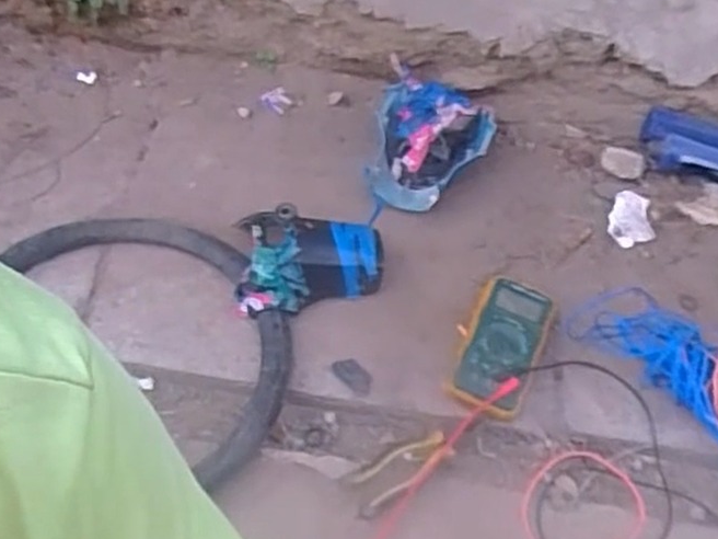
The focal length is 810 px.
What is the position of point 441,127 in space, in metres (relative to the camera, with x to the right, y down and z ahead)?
(0.126, -0.218, 1.253)

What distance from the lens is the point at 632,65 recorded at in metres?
1.378

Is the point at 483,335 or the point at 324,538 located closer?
the point at 324,538

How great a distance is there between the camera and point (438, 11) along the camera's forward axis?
1322mm

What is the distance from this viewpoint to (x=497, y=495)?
101.0 cm

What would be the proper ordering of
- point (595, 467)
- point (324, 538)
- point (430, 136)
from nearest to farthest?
point (324, 538) < point (595, 467) < point (430, 136)

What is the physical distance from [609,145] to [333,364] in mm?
634

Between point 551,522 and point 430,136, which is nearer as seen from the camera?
point 551,522

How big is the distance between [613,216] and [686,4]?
39.5cm

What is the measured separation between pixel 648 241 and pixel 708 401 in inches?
11.75

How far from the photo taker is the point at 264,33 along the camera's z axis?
1.376 m

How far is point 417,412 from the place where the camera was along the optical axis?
104.3 cm

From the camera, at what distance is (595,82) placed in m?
1.404

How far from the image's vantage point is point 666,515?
102.4cm

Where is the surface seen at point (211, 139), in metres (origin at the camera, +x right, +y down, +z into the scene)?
(-0.244, -0.215, 1.327)

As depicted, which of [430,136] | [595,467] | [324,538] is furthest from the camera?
[430,136]

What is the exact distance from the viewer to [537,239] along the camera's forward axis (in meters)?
1.251

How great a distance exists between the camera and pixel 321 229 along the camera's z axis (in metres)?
1.104

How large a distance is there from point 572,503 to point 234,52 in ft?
2.999

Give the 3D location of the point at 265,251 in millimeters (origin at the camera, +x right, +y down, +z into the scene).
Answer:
(-126, -24, 1081)

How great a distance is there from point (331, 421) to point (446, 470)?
156mm

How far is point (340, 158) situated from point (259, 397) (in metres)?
0.479

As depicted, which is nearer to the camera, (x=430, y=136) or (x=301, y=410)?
(x=301, y=410)
